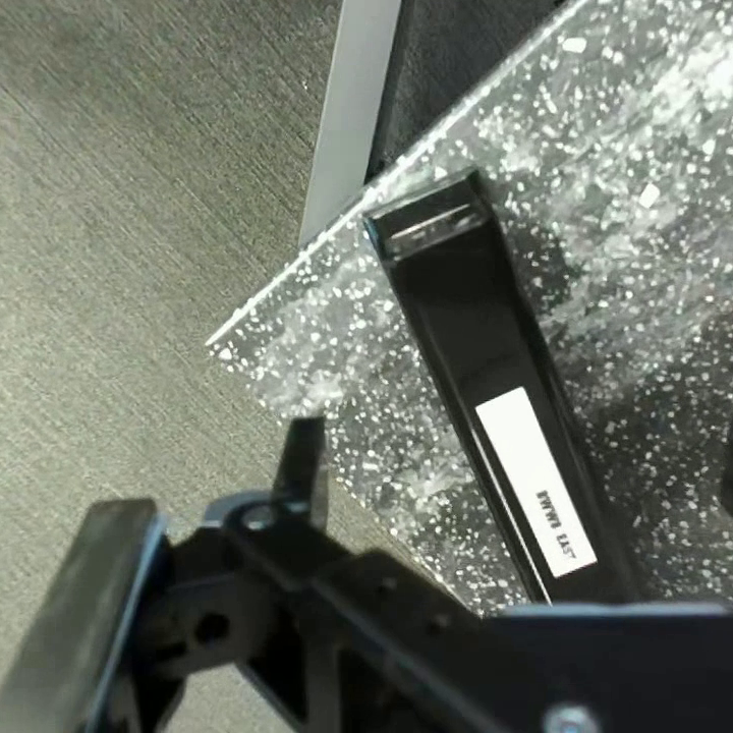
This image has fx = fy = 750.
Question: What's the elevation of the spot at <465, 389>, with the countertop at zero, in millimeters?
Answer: 20

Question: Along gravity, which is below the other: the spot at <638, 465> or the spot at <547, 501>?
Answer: spot at <638, 465>

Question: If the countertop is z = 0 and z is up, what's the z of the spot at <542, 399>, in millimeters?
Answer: 21

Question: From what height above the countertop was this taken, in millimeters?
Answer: 233

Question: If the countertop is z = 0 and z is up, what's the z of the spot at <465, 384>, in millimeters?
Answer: 20

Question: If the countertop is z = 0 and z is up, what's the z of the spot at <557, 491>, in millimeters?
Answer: 23

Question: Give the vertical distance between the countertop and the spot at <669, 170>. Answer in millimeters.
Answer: 0

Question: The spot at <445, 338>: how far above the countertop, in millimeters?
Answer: 19

